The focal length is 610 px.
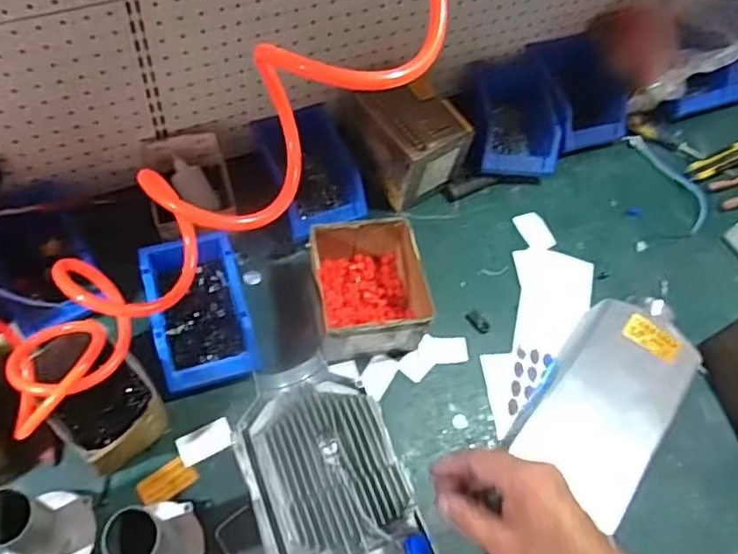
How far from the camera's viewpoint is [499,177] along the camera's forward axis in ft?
3.217

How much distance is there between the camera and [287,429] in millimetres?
567

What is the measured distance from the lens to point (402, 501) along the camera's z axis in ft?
1.804

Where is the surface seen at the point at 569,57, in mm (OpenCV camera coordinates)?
(314, -347, 997)

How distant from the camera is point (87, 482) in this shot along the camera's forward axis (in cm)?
68.2

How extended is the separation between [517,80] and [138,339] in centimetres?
72.1

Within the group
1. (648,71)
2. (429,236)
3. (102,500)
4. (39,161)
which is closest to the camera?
(102,500)

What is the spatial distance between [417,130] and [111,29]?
0.404 metres

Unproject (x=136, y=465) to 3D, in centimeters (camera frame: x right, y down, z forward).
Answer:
(-27.4, 22.3, 70.2)

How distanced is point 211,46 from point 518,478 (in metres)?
0.594

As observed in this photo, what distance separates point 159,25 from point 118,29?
0.148 feet

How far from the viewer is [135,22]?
65.9 cm

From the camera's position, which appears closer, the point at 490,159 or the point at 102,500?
the point at 102,500

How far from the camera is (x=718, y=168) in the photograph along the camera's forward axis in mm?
1036

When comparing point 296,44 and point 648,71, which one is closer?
point 296,44

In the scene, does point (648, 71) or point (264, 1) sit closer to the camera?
point (264, 1)

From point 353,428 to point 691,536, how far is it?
467 millimetres

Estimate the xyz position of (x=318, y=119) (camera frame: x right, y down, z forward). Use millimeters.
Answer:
(-78, -240, 930)

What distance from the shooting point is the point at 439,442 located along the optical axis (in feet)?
2.561

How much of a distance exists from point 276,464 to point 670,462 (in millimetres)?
513

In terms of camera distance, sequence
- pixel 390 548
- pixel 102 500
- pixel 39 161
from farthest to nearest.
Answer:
1. pixel 39 161
2. pixel 102 500
3. pixel 390 548

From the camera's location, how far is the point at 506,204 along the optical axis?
0.967 metres

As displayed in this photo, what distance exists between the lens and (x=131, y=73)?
71.2cm
